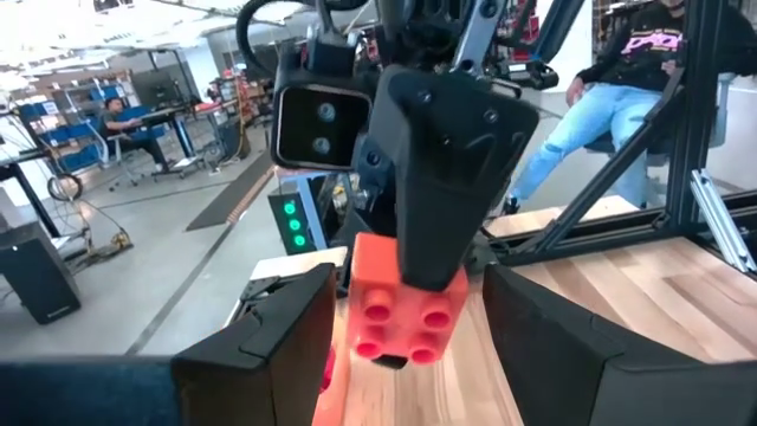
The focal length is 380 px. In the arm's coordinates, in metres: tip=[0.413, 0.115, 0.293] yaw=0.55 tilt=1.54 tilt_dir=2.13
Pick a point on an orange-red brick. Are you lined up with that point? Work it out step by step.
Orange-red brick: pixel (396, 304)
Where the gripper would land if lowered vertically: (425, 323)
Error right in the picture ≈ -0.008 m
Error up in the picture ≈ 0.007 m
Picture right, in the arm's axes = (cos(yaw), sin(yaw)) = (cos(0.55), sin(0.55)) = (0.853, 0.523)
Picture up, in the arm's axes = (-sin(yaw), cos(yaw)) = (-0.523, 0.853)
Move = error right · picture right + error up · picture up = -0.008 · (0.853, 0.523) + 0.007 · (-0.523, 0.853) = (-0.010, 0.002) m
Goal = tip + move = (0.413, 0.115) + (-0.010, 0.002) = (0.403, 0.117) m
Distance to move = √((-0.010)² + 0.002²) = 0.010 m
Lined up (within 0.02 m)? 0.010 < 0.02, so yes
